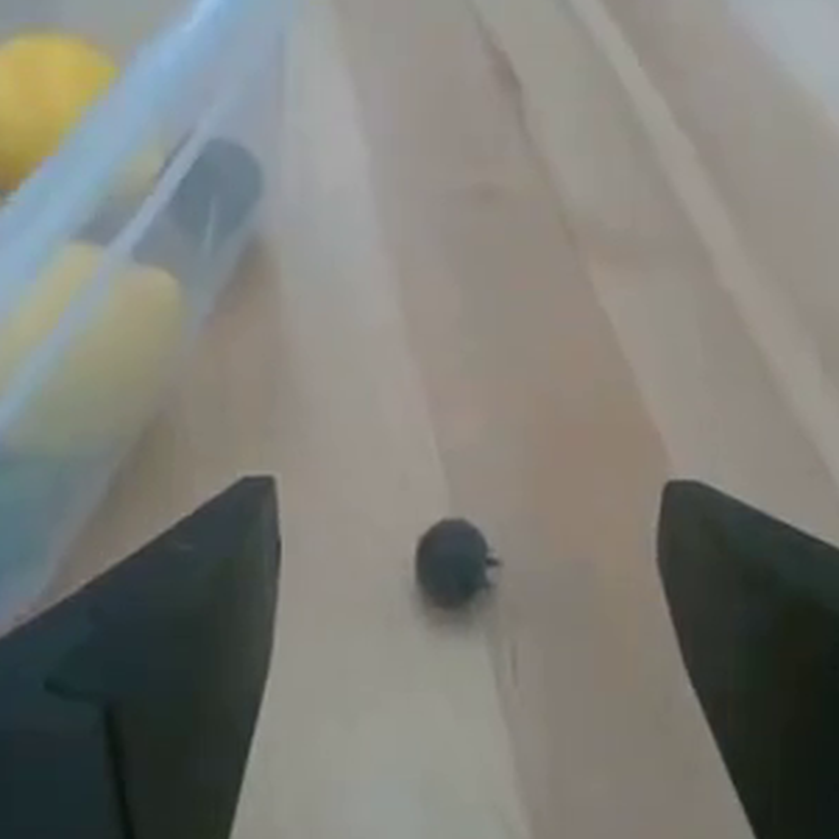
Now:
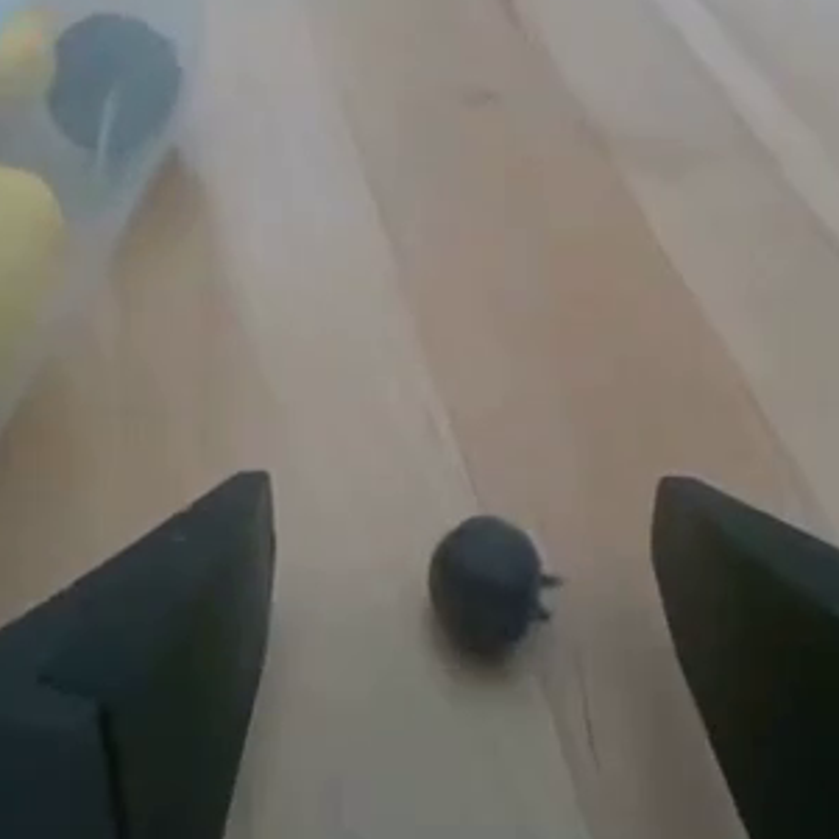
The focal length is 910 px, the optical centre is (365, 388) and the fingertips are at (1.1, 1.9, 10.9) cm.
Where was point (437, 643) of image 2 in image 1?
[416, 605]
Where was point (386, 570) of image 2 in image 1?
[384, 556]
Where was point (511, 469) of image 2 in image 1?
[480, 485]
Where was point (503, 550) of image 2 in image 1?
[463, 541]
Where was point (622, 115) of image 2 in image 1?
[596, 216]
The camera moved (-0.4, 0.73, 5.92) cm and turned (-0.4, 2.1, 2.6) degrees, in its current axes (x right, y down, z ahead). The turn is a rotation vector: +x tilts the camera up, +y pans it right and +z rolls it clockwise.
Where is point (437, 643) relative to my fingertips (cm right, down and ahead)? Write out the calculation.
In image 1: (416, 605)
Lens distortion: small
Corrected for the turn = (416, 605) rotated by (0.4, -2.1, -2.6) degrees = (392, 596)
Disparity in y = 596 − 643 = -47 px
Pixels from centre = 596 − 388 = 208 px
Depth = (focal length × move down − pixels from centre × move ahead) ÷ disparity = (910 × 0.73 − 208 × 5.92) ÷ (-47) = (664.3 − 1231.36) ÷ (-47) = -567.06 ÷ (-47) = 12.1 cm
Right of the camera = (x − centre x) × depth ÷ focal length = (437 − 365) × 12.1 ÷ 910 = 1.0 cm
Down from the camera = (y − centre y) × depth ÷ focal length = (643 − 388) × 12.1 ÷ 910 = 3.4 cm
From the fingertips = (right, down, depth) − fingertips = (1.0, 3.4, 12.1) − (1.1, 1.9, 10.9) = (-0.1, 1.5, 1.2) cm
Between the fingers? no
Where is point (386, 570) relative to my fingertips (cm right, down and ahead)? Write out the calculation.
In image 1: (384, 556)
Lens distortion: small
Corrected for the turn = (384, 556) rotated by (0.4, -2.1, -2.6) degrees = (358, 549)
Disparity in x = 358 − 386 = -28 px
Pixels from centre = 358 − 365 = -7 px
Depth = (focal length × move right − pixels from centre × move ahead) ÷ disparity = (910 × (-0.4) − (-7) × 5.92) ÷ (-28) = (-364 − (-41.44)) ÷ (-28) = -322.56 ÷ (-28) = 11.5 cm
Right of the camera = (x − centre x) × depth ÷ focal length = (386 − 365) × 11.5 ÷ 910 = 0.3 cm
Down from the camera = (y − centre y) × depth ÷ focal length = (570 − 388) × 11.5 ÷ 910 = 2.3 cm
From the fingertips = (right, down, depth) − fingertips = (0.3, 2.3, 11.5) − (1.1, 1.9, 10.9) = (-0.8, 0.4, 0.6) cm
Between the fingers? yes
